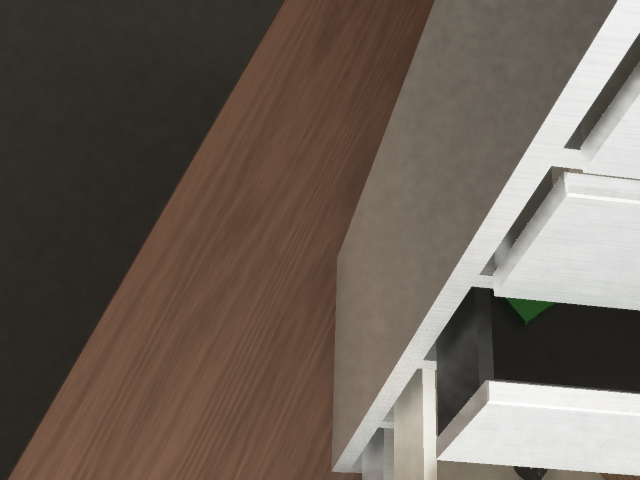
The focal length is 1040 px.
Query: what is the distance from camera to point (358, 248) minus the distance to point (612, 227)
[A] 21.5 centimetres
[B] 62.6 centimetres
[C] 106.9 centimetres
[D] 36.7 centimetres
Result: [D] 36.7 centimetres
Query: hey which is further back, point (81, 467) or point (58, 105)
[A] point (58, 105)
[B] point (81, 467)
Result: [A] point (58, 105)
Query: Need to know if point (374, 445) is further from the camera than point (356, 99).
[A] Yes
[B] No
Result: [B] No
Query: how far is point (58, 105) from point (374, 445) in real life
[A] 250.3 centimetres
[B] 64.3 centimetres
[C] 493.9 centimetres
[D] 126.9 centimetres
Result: [D] 126.9 centimetres
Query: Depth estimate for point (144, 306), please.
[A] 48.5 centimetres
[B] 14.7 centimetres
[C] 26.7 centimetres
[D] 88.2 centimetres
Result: [D] 88.2 centimetres
